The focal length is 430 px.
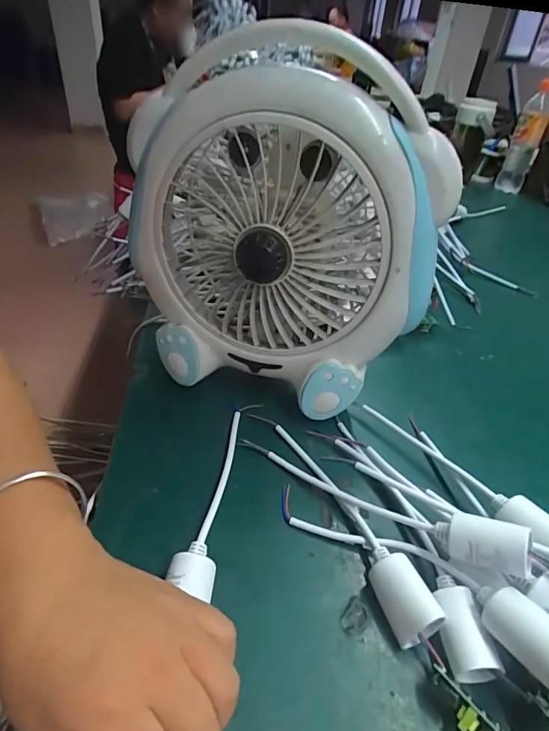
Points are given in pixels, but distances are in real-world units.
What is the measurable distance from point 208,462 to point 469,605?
0.661 ft

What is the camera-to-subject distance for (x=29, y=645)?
180 millimetres

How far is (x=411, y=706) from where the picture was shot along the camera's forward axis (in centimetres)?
23.2

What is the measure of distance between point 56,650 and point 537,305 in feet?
2.189

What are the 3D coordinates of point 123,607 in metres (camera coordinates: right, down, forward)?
(-0.070, 0.112, 0.198)

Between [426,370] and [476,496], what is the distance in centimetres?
17.4

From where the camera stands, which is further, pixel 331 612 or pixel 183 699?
pixel 331 612

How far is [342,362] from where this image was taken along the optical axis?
368 mm

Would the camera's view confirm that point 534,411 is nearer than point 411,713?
No

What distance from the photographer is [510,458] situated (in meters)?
0.375

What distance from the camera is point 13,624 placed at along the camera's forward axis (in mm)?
186

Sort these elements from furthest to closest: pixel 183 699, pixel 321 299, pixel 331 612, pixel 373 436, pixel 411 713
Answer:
pixel 373 436 → pixel 321 299 → pixel 331 612 → pixel 411 713 → pixel 183 699

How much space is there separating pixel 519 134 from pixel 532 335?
0.637 meters

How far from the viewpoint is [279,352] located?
37.5 cm

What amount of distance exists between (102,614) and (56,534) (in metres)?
0.049

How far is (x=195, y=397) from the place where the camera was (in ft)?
1.334

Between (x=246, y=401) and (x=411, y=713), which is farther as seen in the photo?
(x=246, y=401)

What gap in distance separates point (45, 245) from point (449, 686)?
2.902m

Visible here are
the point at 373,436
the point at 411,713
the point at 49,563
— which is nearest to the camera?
the point at 49,563

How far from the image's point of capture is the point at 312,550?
11.58 inches

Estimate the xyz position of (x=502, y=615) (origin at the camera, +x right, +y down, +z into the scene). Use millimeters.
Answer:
(121, 133, 228)

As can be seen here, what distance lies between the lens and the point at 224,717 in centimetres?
19.2

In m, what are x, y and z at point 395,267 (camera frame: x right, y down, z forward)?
(0.086, -0.069, 0.303)
